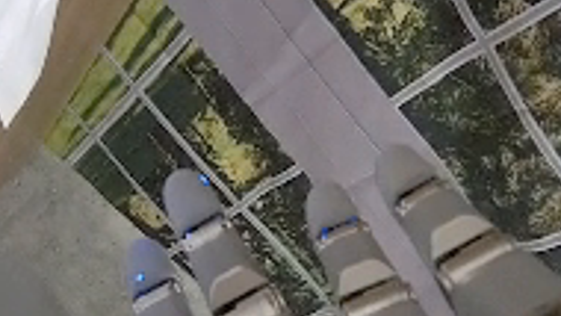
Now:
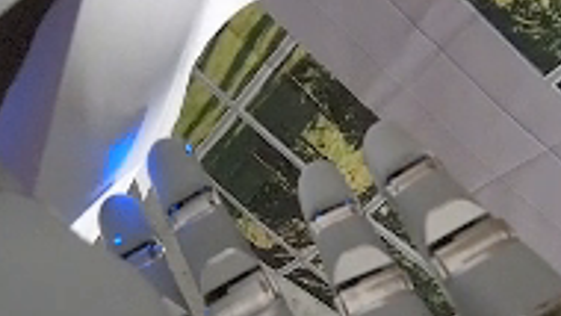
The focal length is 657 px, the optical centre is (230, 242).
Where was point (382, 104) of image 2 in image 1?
[259, 104]
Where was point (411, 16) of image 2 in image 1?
[286, 28]
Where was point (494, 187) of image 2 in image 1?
[349, 194]
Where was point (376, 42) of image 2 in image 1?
[257, 47]
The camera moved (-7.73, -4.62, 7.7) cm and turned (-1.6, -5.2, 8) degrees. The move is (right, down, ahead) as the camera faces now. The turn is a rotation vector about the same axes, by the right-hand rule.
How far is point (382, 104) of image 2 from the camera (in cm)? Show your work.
In image 1: (259, 104)
Lens distortion: small, but non-square pixels can throw off triangulation
Estimated depth ≈ 69.5 cm
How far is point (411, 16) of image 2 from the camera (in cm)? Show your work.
In image 1: (286, 28)
Lens distortion: small, but non-square pixels can throw off triangulation
Estimated depth ≈ 61.4 cm
